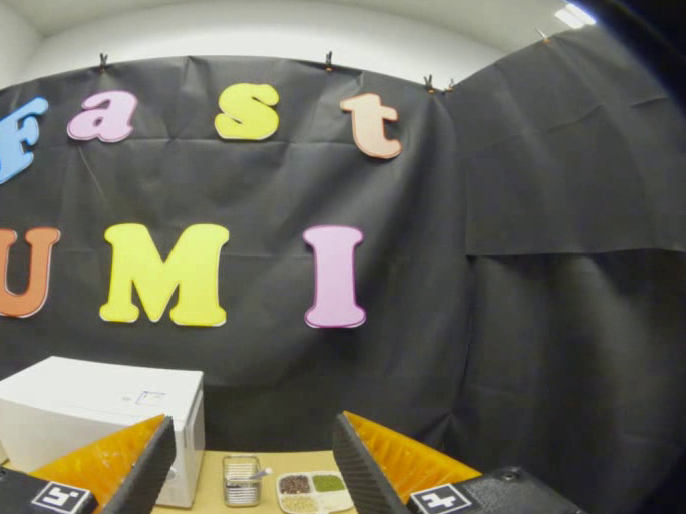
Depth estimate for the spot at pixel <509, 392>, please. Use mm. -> 768 millimeters from the camera.
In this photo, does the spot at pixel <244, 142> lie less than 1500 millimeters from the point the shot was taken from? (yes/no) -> yes
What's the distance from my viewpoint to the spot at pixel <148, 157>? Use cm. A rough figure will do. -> 76 centimeters from the camera.
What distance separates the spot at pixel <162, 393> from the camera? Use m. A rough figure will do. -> The camera is 0.47 meters from the spot at pixel <162, 393>.
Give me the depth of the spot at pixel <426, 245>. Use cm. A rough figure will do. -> Close to 97 centimeters.
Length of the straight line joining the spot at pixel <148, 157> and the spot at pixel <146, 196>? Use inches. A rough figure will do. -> Straight line: 6 inches.
